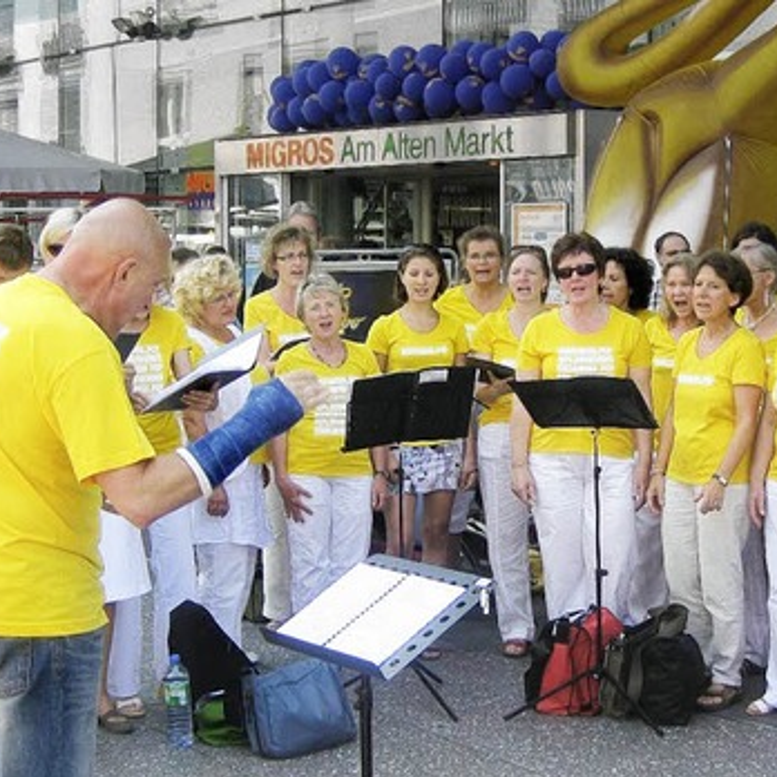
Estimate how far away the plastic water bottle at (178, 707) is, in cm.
746.5
